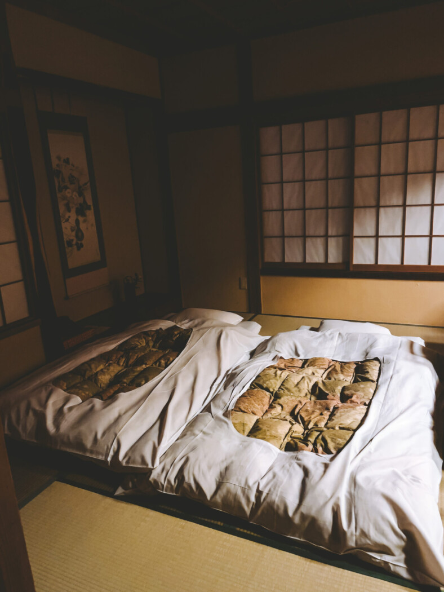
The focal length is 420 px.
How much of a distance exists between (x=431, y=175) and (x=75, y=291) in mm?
3676

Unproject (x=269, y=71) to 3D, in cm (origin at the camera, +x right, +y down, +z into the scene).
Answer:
(48, -226, 429)

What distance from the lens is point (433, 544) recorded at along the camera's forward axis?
1507mm

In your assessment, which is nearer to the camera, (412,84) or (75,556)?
(75,556)

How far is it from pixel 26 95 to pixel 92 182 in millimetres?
1046

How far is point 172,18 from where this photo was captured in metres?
3.89

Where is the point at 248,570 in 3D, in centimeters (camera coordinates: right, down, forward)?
(10, 106, 165)

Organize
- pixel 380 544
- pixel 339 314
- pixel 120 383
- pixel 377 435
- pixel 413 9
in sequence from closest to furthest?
pixel 380 544 < pixel 377 435 < pixel 120 383 < pixel 413 9 < pixel 339 314

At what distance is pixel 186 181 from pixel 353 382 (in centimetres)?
334

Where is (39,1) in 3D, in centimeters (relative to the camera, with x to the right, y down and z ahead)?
(-139, -224, 323)

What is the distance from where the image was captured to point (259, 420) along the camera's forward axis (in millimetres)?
2211

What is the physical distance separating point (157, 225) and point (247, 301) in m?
1.47

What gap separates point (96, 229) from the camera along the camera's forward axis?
15.4ft

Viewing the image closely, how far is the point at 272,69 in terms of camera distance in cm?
427

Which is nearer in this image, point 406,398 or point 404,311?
point 406,398

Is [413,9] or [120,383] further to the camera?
[413,9]

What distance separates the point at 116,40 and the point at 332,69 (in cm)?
208

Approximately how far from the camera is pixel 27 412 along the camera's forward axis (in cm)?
246

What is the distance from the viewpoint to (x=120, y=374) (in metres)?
2.81

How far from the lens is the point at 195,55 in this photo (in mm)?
4594

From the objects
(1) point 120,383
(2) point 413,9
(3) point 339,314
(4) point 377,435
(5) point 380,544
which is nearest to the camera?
(5) point 380,544

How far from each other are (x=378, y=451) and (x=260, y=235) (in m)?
3.25

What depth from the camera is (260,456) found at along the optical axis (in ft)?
6.20
